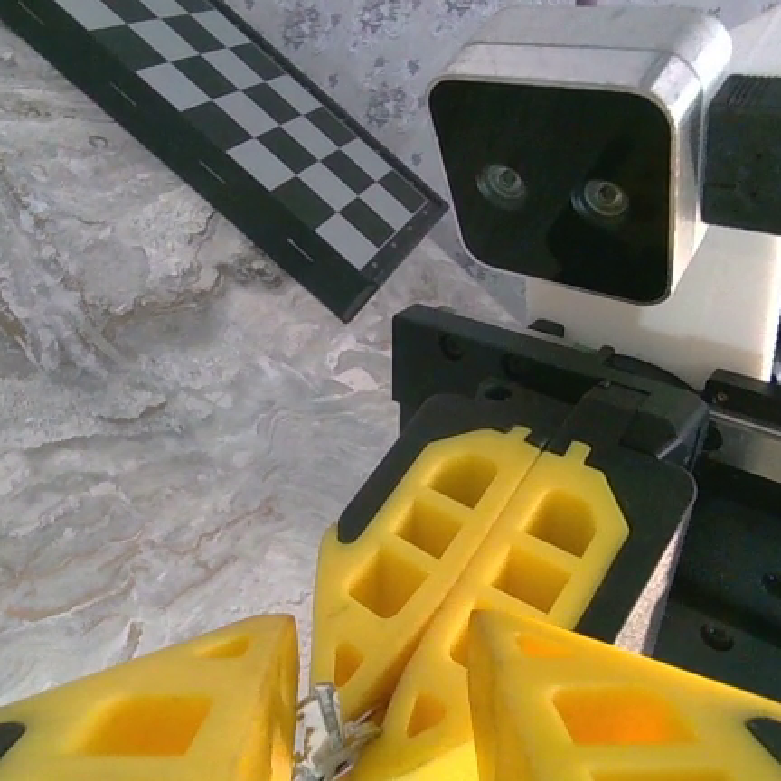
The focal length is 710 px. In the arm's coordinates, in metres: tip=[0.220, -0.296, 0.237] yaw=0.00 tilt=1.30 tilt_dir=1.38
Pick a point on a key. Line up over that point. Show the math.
Key: pixel (328, 729)
Spot straight below the gripper: (335, 681)
Offset right in the picture ≈ -0.001 m
Offset up in the picture ≈ -0.007 m
Picture right, in the arm's axes = (cos(yaw), sin(yaw)) = (cos(0.00), sin(0.00)) = (1.000, 0.000)
Picture up, in the arm's axes = (-sin(yaw), cos(yaw)) = (0.000, 1.000)
Move = offset right · picture right + offset up · picture up = -0.001 · (1.000, 0.000) + (-0.007) · (0.000, 1.000) = (-0.001, -0.007) m
New position = tip + move = (0.220, -0.296) + (-0.001, -0.007) = (0.219, -0.303) m
Distance to move = √((-0.001)² + (-0.007)²) = 0.007 m
Lined up before the move (within 0.02 m)? 0.007 < 0.02, so yes
